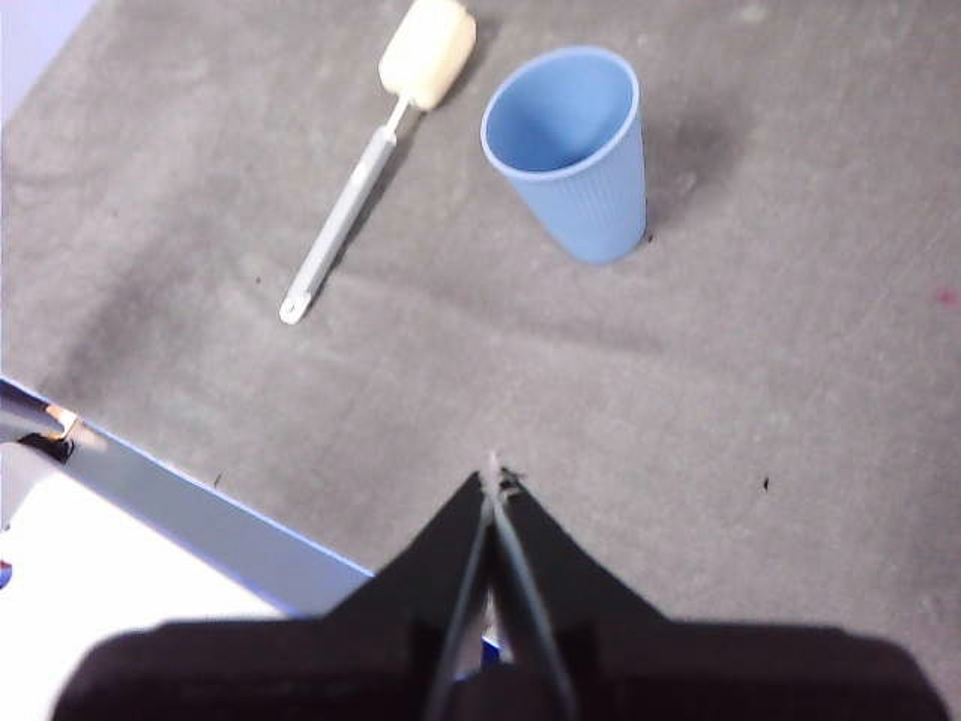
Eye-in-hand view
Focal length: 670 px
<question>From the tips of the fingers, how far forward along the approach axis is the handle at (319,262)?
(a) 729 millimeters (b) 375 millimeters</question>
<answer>b</answer>
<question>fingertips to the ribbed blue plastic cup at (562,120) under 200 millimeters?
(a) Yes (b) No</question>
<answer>b</answer>
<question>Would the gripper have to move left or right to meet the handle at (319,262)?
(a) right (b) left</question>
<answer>b</answer>
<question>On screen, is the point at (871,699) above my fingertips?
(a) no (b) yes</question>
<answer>a</answer>
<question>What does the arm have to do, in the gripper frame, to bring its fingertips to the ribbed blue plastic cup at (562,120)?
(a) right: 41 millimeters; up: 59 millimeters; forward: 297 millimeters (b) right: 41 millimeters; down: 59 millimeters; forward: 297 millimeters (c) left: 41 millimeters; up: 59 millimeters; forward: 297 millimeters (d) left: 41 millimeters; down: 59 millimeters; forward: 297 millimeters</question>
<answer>a</answer>
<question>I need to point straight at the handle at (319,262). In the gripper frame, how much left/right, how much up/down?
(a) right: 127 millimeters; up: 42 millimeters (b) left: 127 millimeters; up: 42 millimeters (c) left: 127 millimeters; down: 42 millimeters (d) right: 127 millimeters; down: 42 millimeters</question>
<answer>c</answer>
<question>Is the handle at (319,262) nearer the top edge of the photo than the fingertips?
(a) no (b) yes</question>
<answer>b</answer>
